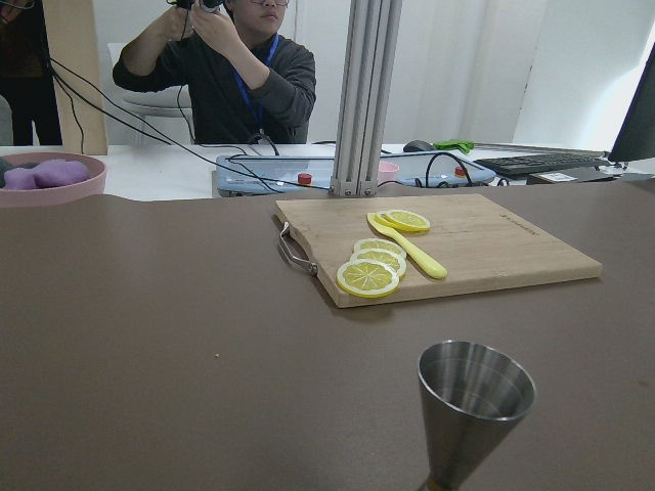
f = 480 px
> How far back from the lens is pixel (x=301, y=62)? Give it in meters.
Roughly 1.313m from the viewpoint.
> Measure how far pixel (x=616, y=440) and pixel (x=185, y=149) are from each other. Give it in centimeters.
roughly 113.7cm
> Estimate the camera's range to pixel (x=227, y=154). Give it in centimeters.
121.9cm from the camera.
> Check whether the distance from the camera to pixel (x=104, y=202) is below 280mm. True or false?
False.
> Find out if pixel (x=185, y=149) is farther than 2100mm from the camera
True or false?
False.
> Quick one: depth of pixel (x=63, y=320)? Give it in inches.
Somewhere near 15.3in.
